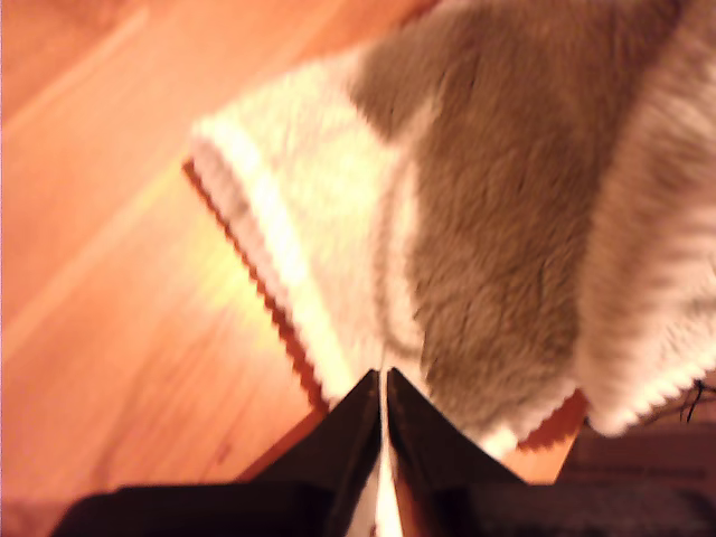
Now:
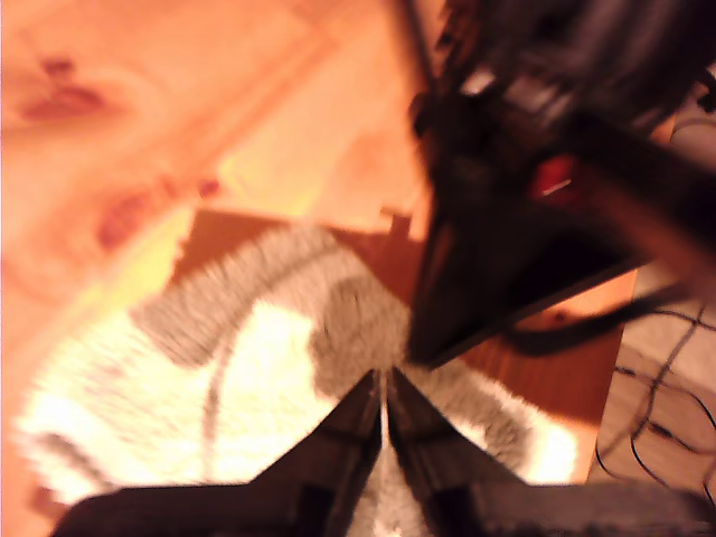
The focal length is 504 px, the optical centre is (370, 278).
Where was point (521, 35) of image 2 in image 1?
moved
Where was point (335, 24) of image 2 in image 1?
out of view
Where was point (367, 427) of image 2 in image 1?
on the gripper
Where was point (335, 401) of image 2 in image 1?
[416, 197]
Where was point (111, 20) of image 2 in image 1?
out of view
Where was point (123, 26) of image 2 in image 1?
out of view
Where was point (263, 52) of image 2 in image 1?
out of view
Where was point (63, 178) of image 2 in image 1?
out of view
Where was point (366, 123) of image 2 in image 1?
out of view
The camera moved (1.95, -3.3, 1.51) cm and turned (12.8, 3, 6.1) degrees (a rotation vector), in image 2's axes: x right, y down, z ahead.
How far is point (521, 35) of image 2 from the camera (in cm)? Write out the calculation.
In image 1: it moved, so can't triangulate
Depth by eye ≈ 12.2 cm
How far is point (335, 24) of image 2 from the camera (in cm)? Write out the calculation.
In image 1: out of view, so can't triangulate
Depth by eye ≈ 27.8 cm
